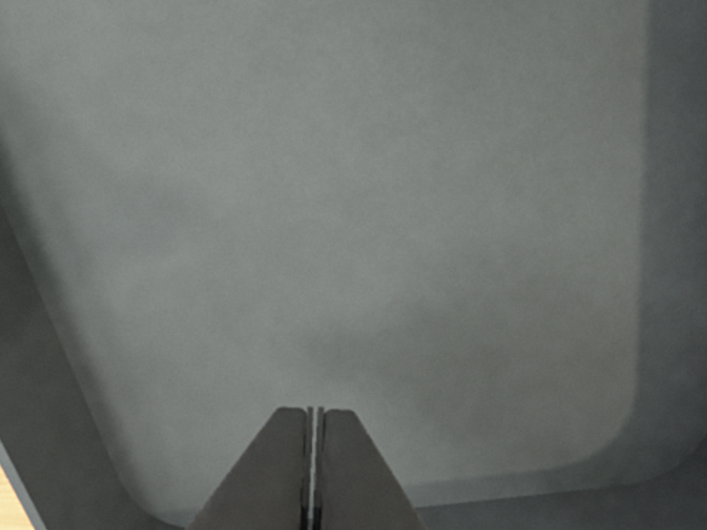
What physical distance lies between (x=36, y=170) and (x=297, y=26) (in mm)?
83

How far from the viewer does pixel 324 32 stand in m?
0.145

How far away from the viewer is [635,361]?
18.3 cm

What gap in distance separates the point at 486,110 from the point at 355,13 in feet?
0.137

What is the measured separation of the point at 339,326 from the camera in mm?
179

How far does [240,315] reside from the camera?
17.7 cm

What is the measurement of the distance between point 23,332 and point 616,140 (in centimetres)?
17.4

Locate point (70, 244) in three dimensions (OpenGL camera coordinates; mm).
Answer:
(-84, 6, -168)

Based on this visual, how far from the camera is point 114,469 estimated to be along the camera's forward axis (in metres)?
0.202

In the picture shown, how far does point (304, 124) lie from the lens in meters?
0.154

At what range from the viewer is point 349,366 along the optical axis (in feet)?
0.605

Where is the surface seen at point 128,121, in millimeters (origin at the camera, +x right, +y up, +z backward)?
(-61, 39, -154)

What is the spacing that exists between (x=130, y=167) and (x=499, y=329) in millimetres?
118

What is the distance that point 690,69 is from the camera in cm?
14.9
